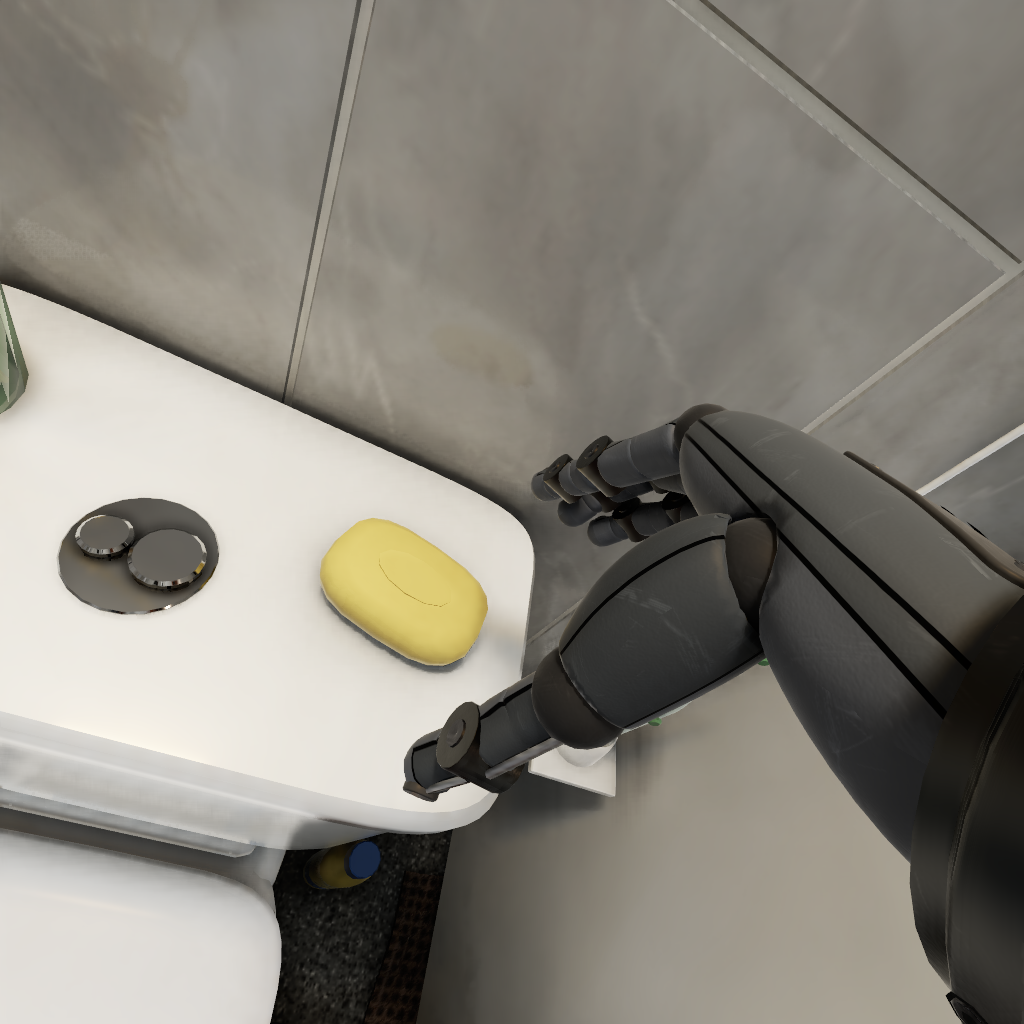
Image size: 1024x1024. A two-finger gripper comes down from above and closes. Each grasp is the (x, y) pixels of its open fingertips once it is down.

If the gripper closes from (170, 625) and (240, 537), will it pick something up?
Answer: No

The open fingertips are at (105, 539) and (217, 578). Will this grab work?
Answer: No

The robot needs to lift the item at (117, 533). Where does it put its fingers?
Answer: [[129, 604], [192, 519]]

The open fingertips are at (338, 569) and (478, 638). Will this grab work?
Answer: No

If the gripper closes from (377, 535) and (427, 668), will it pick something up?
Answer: No

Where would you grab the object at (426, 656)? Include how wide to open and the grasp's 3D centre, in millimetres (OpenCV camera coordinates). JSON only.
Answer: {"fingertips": [[319, 551], [471, 655]], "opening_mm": 90, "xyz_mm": [-56, 45, 252]}

